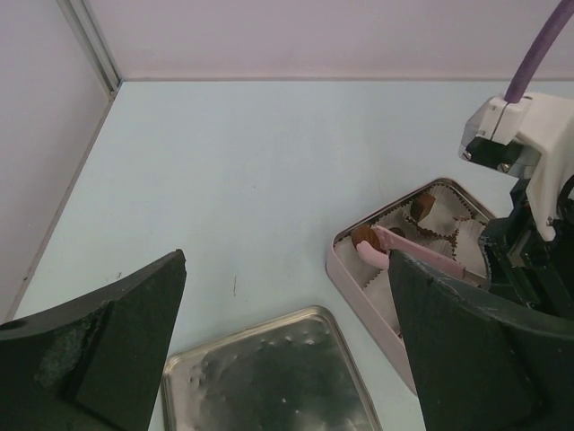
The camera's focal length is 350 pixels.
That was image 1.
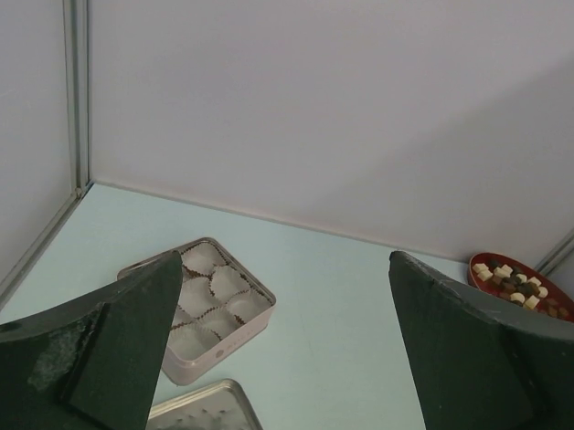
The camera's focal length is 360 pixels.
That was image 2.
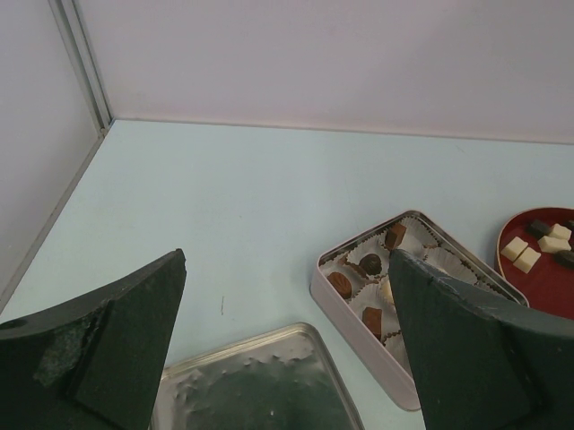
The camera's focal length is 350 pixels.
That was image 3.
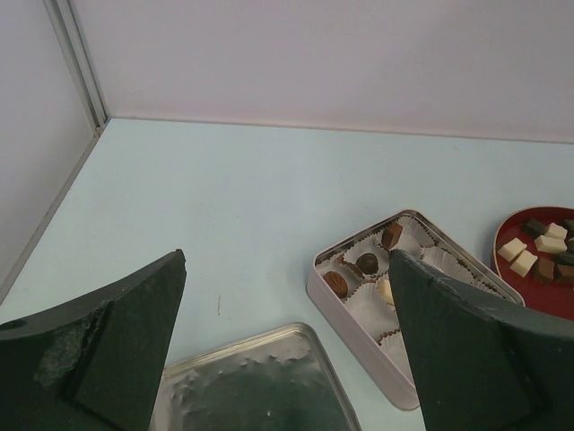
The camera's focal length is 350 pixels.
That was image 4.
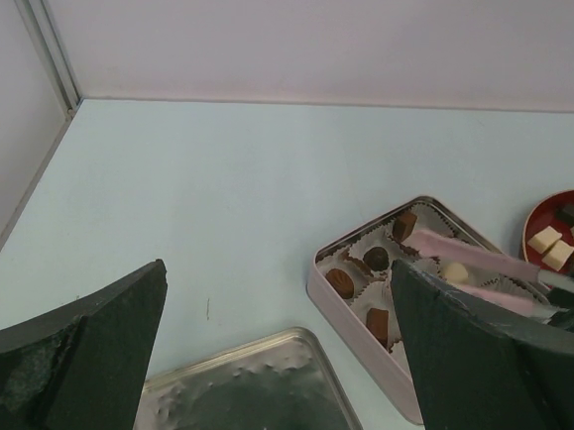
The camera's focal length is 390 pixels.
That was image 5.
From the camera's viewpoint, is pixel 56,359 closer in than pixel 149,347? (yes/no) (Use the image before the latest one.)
Yes
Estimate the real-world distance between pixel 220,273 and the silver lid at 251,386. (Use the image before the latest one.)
14.4cm
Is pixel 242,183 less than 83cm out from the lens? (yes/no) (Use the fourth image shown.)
Yes
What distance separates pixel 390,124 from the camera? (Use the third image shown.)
70.5cm
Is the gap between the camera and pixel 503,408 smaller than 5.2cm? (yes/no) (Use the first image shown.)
No
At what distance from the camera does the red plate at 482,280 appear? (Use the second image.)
86.7cm
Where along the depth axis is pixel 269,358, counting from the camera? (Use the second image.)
52.9cm
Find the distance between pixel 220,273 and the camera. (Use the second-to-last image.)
44.2cm
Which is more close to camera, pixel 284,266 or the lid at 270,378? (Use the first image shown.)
The lid at 270,378
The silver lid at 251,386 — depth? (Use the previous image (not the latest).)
35.1cm
